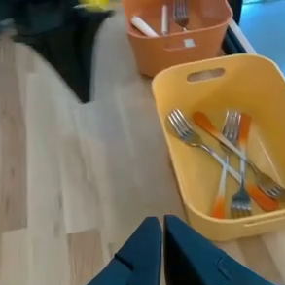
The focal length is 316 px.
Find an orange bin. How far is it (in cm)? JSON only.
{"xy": [178, 34], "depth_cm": 40.7}
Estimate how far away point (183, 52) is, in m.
0.433
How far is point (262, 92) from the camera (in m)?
0.382
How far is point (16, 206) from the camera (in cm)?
37.9
